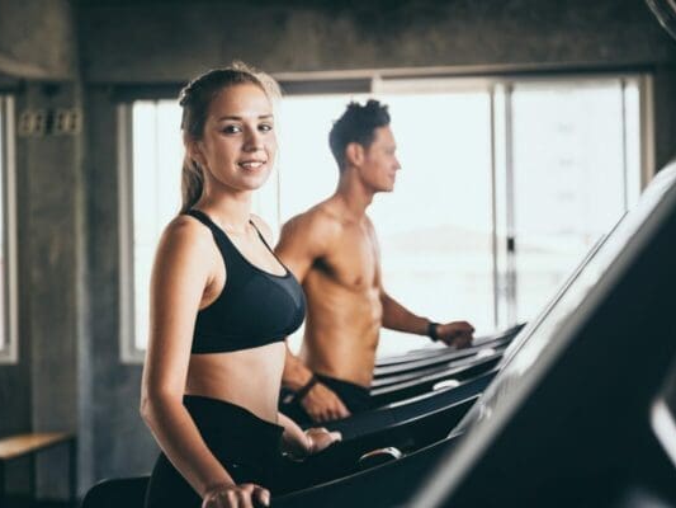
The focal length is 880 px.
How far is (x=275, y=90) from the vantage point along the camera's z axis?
5.07 feet

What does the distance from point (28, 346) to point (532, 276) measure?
3.12 m

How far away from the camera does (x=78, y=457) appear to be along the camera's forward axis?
5.25 meters

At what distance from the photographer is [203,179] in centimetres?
143

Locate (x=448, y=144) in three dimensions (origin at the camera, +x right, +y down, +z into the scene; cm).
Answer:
(65, -65, 525)

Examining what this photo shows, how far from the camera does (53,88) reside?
526 centimetres

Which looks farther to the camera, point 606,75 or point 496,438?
point 606,75

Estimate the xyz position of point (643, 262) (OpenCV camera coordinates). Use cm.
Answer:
(12, 0, 34)

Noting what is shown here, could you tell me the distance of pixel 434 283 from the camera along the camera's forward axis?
5.50 meters

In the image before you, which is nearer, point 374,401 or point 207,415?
point 207,415

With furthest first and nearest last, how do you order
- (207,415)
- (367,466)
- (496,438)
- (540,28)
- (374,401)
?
(540,28) > (374,401) > (207,415) > (367,466) > (496,438)

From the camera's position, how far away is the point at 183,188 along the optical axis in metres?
1.44

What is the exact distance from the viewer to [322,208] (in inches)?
107

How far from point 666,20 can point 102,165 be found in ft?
14.4

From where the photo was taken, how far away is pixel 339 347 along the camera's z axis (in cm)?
263

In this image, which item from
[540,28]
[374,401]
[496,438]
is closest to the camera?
[496,438]

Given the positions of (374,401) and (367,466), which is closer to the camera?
(367,466)

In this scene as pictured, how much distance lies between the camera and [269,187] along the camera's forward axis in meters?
5.34

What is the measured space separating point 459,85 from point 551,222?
0.97 m

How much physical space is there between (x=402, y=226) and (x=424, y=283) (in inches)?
16.0

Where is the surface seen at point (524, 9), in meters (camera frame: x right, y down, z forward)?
(1.03, -1.36, 4.91)

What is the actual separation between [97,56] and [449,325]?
341 cm

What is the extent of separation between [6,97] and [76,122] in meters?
0.55
